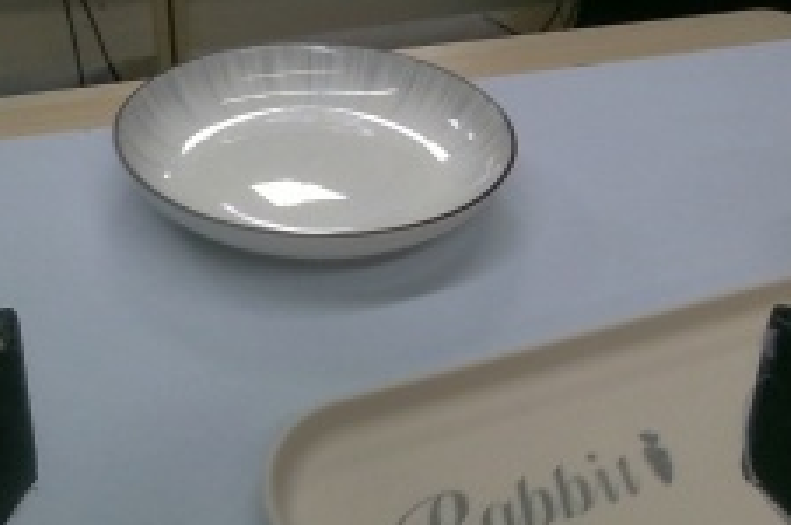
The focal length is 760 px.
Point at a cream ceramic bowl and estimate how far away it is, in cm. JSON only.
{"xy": [320, 152], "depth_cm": 37.3}
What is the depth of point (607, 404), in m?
0.255
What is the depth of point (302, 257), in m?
0.293
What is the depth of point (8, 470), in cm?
8.2
